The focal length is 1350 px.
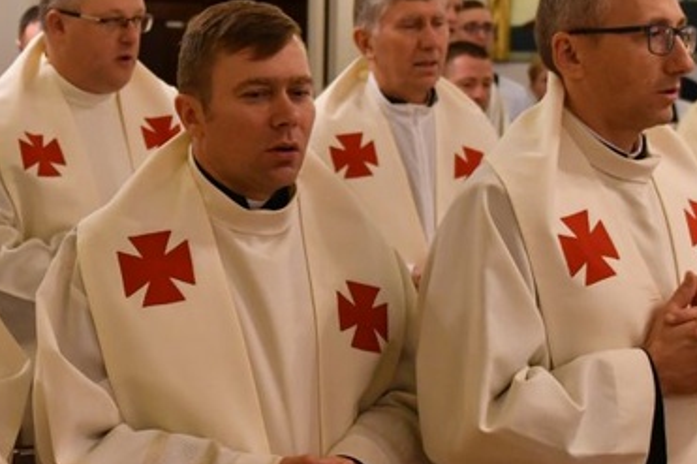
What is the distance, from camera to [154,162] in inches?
106

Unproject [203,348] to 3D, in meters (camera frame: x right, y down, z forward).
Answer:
(-0.27, 0.22, 2.56)

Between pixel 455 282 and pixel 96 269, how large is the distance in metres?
0.69

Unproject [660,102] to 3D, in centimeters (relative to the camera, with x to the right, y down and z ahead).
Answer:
(63, -26, 281)

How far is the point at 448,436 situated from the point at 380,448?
0.44ft

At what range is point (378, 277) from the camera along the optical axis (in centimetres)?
279

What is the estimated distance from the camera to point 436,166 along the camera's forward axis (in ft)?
14.8

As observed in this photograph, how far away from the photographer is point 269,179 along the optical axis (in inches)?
102

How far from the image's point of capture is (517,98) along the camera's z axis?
806 centimetres

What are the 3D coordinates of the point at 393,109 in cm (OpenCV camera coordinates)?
(15, -40, 449)

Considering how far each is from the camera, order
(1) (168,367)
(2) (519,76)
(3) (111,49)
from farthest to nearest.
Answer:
(2) (519,76), (3) (111,49), (1) (168,367)

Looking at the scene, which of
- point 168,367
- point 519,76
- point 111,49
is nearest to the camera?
point 168,367

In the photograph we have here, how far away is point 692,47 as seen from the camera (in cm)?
287

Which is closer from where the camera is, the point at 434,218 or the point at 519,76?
the point at 434,218

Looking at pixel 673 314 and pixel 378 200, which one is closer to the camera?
pixel 673 314

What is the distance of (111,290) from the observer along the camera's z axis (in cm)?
257

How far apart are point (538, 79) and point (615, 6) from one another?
5794mm

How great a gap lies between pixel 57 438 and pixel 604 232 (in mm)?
1165

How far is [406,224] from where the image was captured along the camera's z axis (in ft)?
14.4

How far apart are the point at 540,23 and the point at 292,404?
99 centimetres

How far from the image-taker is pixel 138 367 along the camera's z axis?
255cm

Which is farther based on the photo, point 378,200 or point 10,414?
point 378,200

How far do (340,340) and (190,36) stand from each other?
2.19ft
